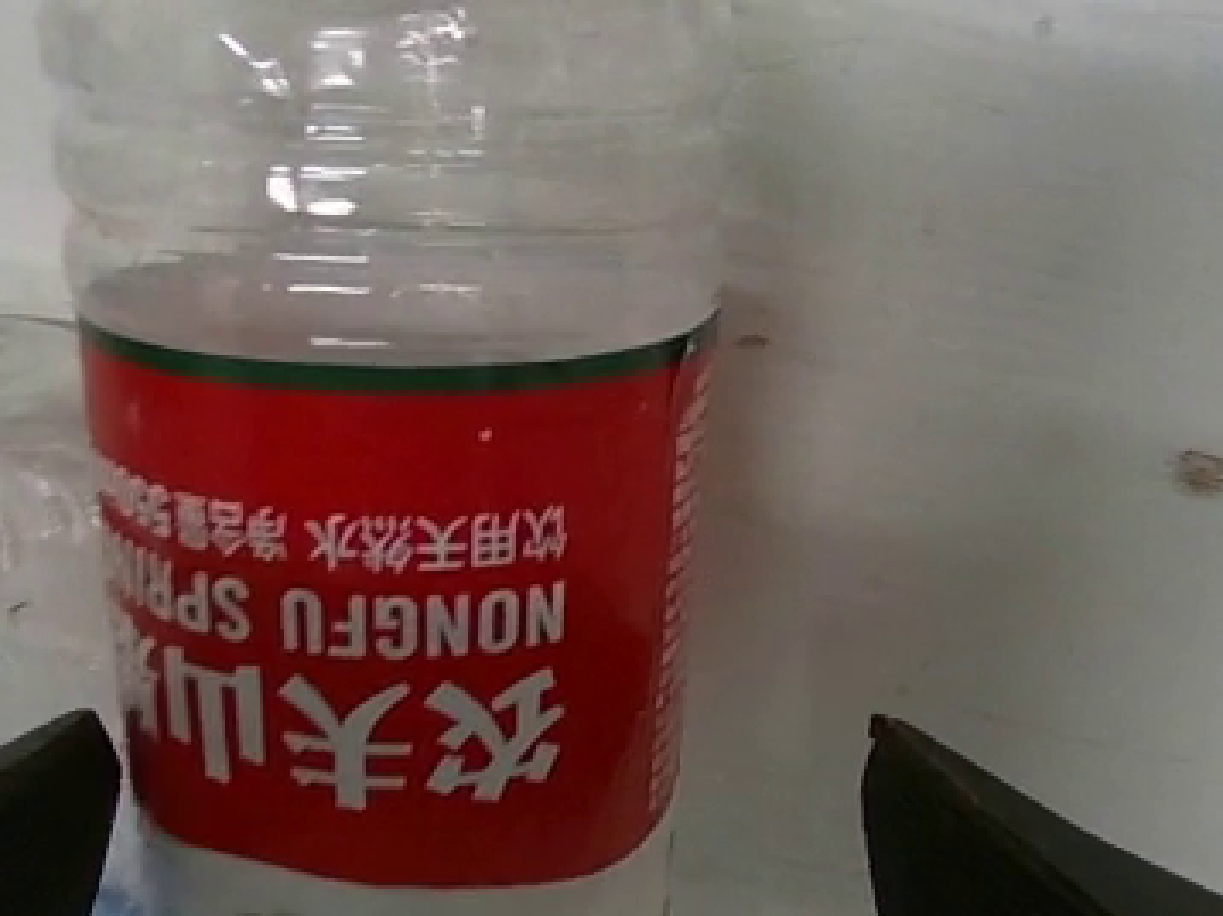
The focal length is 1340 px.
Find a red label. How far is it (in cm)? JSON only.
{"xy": [397, 582], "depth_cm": 11.6}
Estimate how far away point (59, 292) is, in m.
0.18
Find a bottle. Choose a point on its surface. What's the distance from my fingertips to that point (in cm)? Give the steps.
Where the fingertips would meet: at (483, 744), depth ≈ 14.9 cm
Bottle: at (391, 138), depth ≈ 10.5 cm
Forward = object depth − fingertip depth = 10.5 − 14.9 = -4.4 cm
Right of the fingertips ≈ -0.5 cm
Down from the fingertips ≈ -5.2 cm
Straight-line distance = √(forward² + right² + down²) = √((-4.4)² + (-0.5)² + (-5.2)²) = 6.8 cm
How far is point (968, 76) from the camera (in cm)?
14.7
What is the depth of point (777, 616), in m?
0.18
